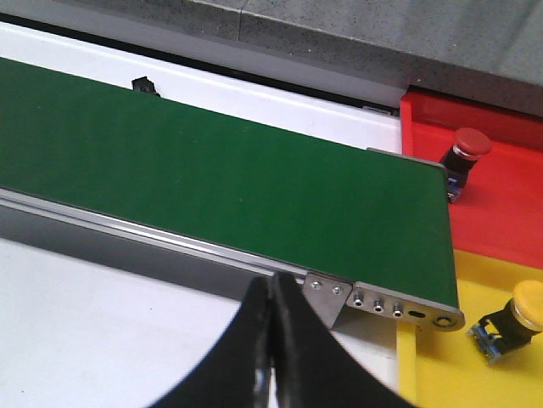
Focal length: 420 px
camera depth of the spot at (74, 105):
38.2 cm
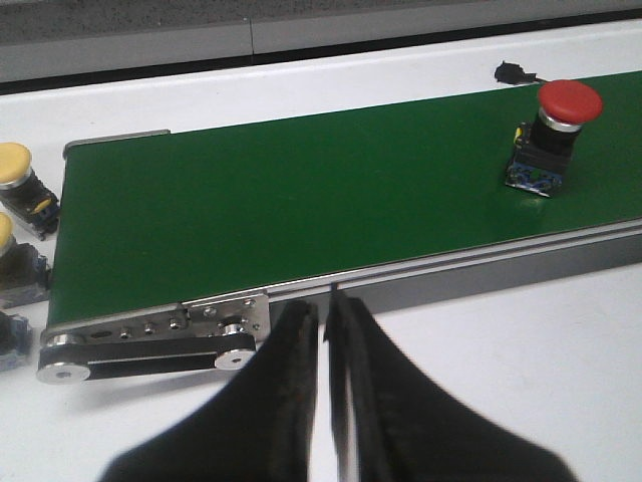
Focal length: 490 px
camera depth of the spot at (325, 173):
36.7 cm
